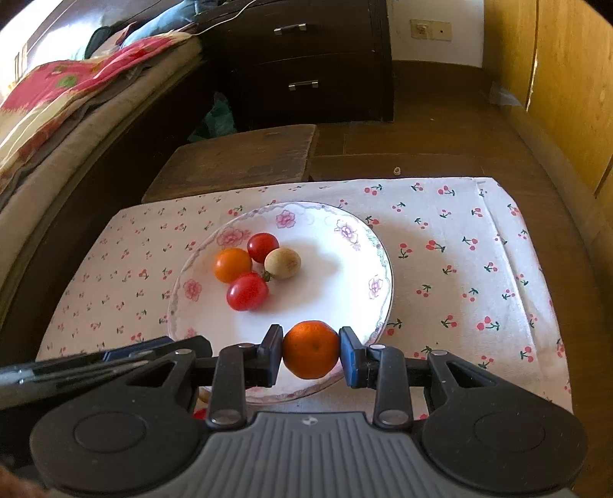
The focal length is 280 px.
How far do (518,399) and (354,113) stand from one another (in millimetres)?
954

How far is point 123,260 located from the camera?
33.1 cm

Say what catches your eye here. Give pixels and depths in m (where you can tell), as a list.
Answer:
- bed (57, 107)
- brown fruit (282, 262): 0.238 m
- wooden stool (237, 157): 0.408 m
- orange fruit (233, 264): 0.243 m
- white flowered plate (345, 276): 0.241 m

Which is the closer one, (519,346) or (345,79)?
(519,346)

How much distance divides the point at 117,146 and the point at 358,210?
19.59 inches

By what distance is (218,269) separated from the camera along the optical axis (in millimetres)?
246

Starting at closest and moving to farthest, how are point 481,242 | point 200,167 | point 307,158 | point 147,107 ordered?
point 481,242 → point 307,158 → point 200,167 → point 147,107

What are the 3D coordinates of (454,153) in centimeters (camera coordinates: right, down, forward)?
(42.7, -33.2, 71.4)

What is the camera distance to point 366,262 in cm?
22.8

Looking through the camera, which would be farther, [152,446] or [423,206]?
[423,206]

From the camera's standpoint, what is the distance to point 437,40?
2.680 feet

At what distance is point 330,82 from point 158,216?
688 millimetres

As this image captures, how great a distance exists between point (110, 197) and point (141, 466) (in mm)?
562

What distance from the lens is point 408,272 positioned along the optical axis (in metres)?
0.24

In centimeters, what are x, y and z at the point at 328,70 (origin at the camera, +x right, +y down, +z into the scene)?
(5.9, -59.4, 71.7)

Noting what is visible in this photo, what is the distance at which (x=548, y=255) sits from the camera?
0.48 m

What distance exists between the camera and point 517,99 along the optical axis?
0.66 metres

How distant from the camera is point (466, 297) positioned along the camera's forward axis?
21.2 cm
